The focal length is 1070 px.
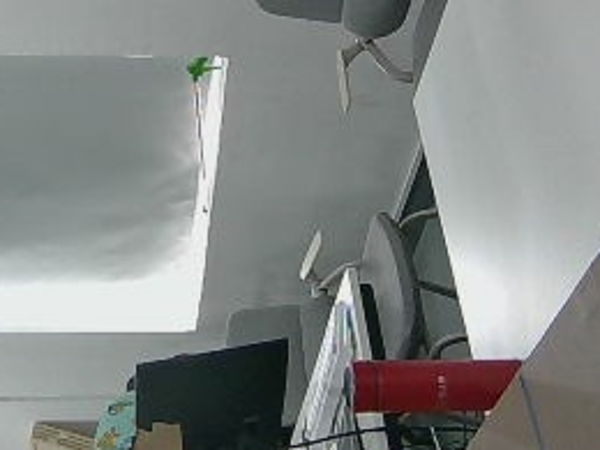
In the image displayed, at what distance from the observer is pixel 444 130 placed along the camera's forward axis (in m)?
1.70

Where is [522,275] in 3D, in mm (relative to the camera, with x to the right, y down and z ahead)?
(283, 62, 1420)

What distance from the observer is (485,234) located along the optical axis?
1.54m

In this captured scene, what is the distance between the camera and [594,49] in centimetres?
119.9

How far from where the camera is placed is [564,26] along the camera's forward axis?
1.27 metres

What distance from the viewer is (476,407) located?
4.630ft

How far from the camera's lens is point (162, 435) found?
2.25 m

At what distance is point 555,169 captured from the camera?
1.31 meters

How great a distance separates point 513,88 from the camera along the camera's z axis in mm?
1422

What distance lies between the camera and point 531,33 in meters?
1.36
